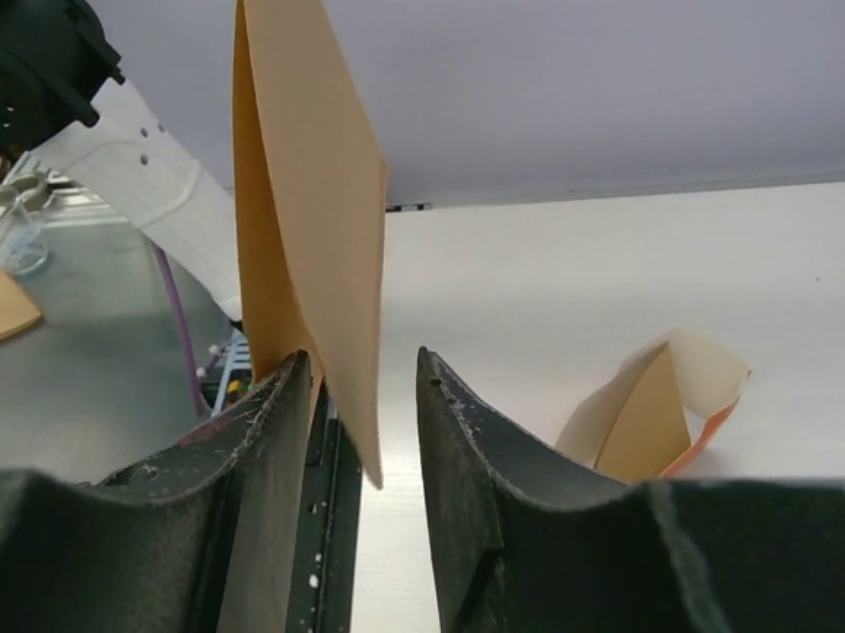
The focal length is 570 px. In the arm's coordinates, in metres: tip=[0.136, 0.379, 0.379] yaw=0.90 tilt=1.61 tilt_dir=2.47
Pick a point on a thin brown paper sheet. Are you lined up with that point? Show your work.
Thin brown paper sheet: at (622, 432)
Where the gripper would land if it went straight down: below the picture
Error right in the picture ≈ 0.157 m
Error up in the picture ≈ 0.121 m
Picture right, in the arm's axes = (cos(yaw), sin(yaw)) = (cos(0.90), sin(0.90)) = (0.622, 0.783)
Picture up, in the arm's axes = (-sin(yaw), cos(yaw)) = (-0.783, 0.622)
Move = error right × picture right + error up × picture up = 0.157 × (0.622, 0.783) + 0.121 × (-0.783, 0.622) = (0.003, 0.198) m
New position = tip + move = (0.136, 0.379) + (0.003, 0.198) = (0.139, 0.577) m
Distance to move = √(0.003² + 0.198²) = 0.198 m
Lined up (within 0.02 m)? 0.198 ≥ 0.02, so no
